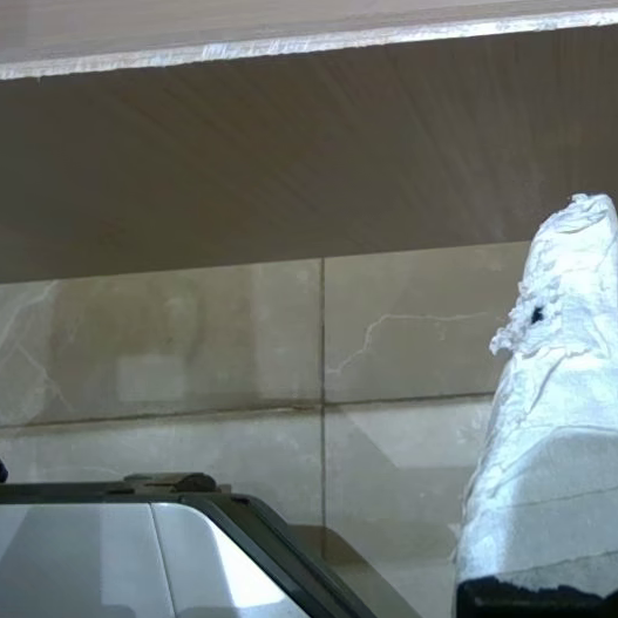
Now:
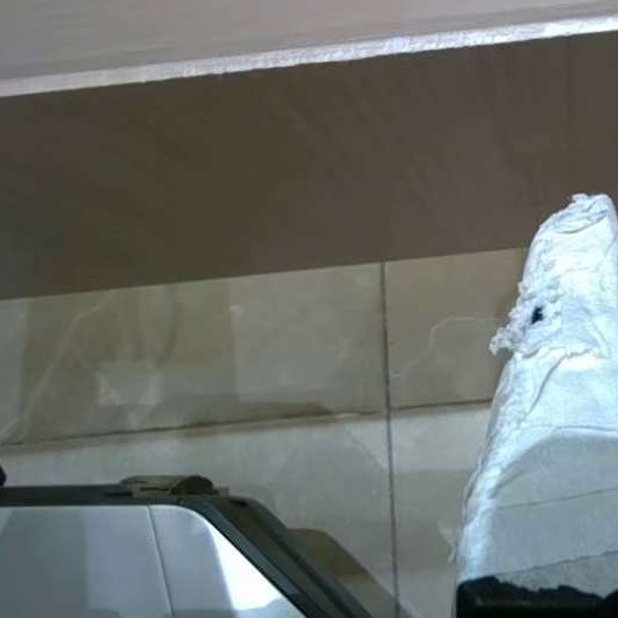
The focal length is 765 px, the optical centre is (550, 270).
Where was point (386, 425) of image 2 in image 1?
[320, 419]
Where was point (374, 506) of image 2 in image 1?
[305, 499]
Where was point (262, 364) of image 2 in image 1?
[200, 356]
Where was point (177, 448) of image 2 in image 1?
[114, 437]
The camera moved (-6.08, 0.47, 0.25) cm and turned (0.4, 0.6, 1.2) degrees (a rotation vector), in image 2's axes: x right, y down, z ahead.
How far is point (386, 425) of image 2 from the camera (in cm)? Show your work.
Match in image 1: (320, 419)
Lens distortion: small
Corrected for the turn = (320, 419) rotated by (-0.4, -0.6, -1.2) degrees = (314, 430)
Disparity in x = 314 − 386 = -72 px
Pixels from centre = 314 − 550 = -236 px
Depth = (focal length × move right − pixels from centre × move ahead) / disparity = (765 × (-6.08) − (-236) × 0.25) / (-72) = (-4651.2 − (-59)) / (-72) = -4592.2 / (-72) = 63.8 cm
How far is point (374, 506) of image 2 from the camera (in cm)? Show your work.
Match in image 1: (305, 499)
Lens distortion: small
Corrected for the turn = (305, 499) rotated by (-0.4, -0.6, -1.2) degrees = (301, 511)
Disparity in x = 301 − 374 = -73 px
Pixels from centre = 301 − 550 = -249 px
Depth = (focal length × move right − pixels from centre × move ahead) / disparity = (765 × (-6.08) − (-249) × 0.25) / (-73) = (-4651.2 − (-62.25)) / (-73) = -4588.95 / (-73) = 62.9 cm
